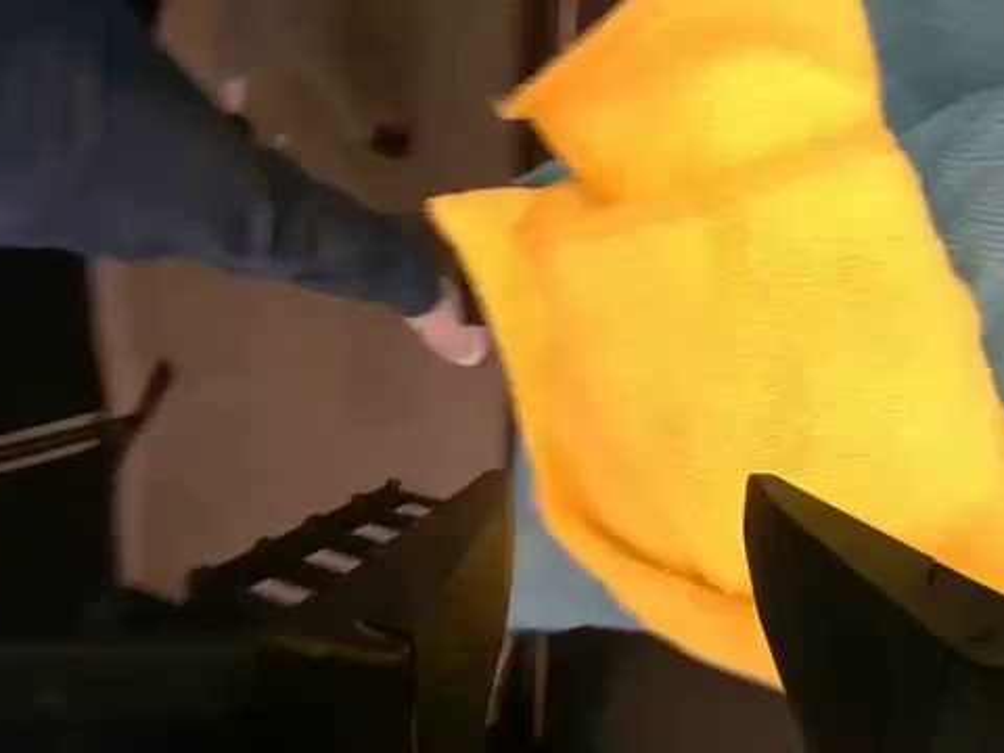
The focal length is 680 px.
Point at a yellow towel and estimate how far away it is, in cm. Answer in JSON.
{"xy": [779, 356], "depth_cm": 14.4}
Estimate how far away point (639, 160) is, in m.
0.150
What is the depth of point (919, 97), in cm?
16.8
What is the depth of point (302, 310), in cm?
121.8
